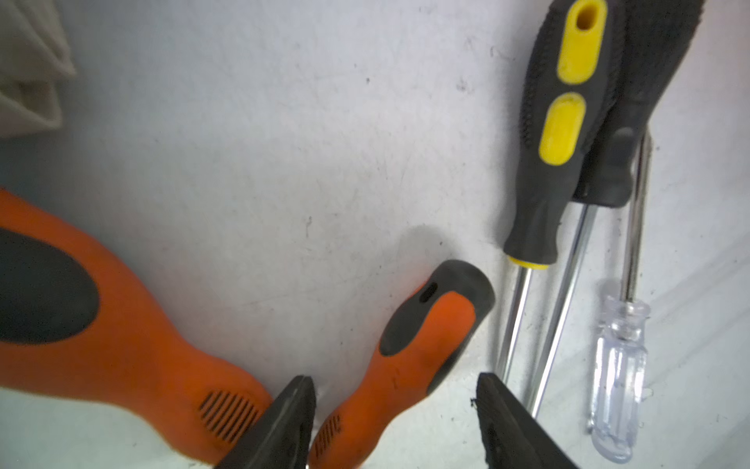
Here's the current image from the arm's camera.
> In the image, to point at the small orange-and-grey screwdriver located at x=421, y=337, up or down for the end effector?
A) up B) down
A
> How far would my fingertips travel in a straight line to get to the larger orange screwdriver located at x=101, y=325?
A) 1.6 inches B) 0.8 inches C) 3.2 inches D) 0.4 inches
C
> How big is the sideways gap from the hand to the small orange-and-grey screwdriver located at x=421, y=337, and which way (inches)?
right 0.4 inches
